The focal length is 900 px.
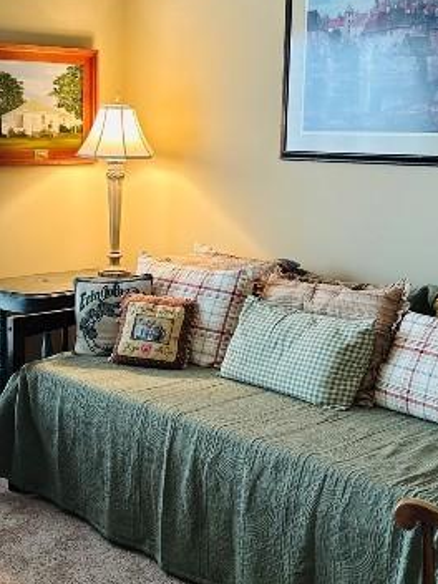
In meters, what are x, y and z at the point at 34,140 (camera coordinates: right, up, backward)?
(-0.87, 0.71, -4.14)

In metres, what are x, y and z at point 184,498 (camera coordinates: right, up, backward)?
(-0.11, -0.66, -2.90)

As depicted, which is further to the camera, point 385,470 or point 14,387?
point 14,387

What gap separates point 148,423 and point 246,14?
1.95m

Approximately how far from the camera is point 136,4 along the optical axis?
14.5 ft

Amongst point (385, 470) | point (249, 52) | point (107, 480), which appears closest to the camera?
point (385, 470)

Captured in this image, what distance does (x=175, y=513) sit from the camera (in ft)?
9.61

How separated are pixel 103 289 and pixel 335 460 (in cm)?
141

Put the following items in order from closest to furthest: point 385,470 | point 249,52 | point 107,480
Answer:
point 385,470 < point 107,480 < point 249,52

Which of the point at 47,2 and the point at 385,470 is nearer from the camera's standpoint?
the point at 385,470

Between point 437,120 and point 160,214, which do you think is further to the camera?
point 160,214

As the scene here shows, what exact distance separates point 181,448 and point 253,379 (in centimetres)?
48

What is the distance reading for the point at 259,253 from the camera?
404 centimetres

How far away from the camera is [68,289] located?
3.90 m

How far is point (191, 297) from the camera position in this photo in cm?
362

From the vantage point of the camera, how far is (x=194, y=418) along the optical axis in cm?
292

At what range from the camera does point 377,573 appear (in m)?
2.42

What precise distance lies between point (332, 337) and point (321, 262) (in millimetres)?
761

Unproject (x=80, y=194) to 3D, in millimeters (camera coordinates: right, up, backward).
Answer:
(-694, 486, -4433)

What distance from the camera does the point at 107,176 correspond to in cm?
424

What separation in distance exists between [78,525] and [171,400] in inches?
25.0

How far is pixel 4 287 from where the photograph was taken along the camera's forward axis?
12.7 feet

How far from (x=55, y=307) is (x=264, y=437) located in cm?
139
